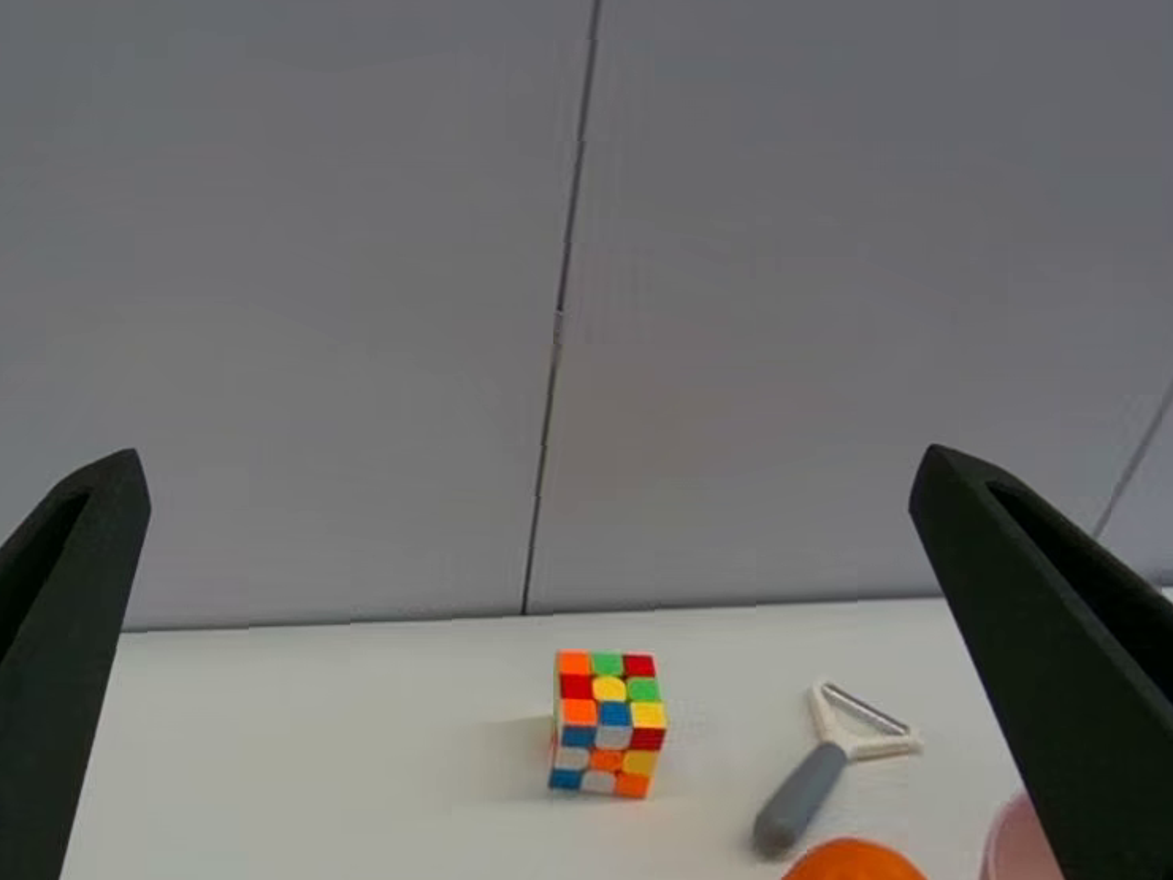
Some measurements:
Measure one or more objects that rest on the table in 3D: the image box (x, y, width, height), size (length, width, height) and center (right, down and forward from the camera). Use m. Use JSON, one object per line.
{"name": "colorful rubik's cube", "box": [548, 650, 118, 149], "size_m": [0.056, 0.056, 0.057], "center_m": [0.010, 0.161, 0.569]}

